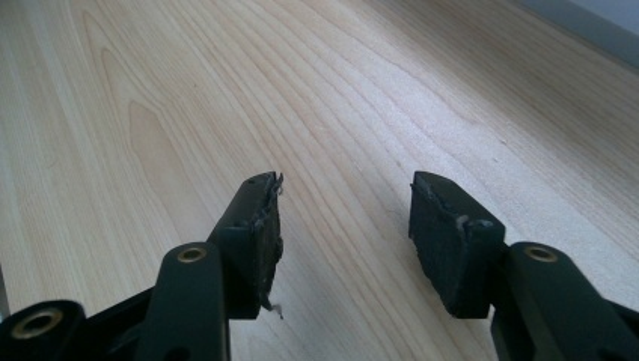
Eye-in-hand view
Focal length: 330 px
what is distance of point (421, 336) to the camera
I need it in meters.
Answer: 0.119
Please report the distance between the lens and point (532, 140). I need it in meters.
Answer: 0.125
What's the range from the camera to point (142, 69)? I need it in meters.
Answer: 0.208
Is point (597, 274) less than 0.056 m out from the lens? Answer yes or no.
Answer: no
